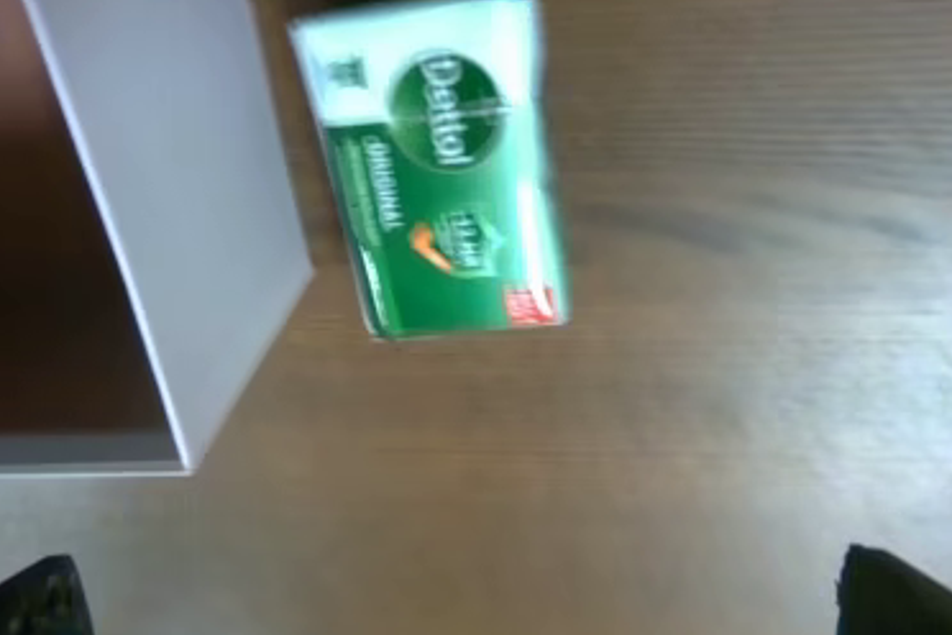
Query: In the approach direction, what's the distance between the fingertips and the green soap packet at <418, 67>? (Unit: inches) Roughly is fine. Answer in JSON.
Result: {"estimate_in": 5}
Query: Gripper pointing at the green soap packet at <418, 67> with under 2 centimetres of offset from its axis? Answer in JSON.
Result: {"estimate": false}
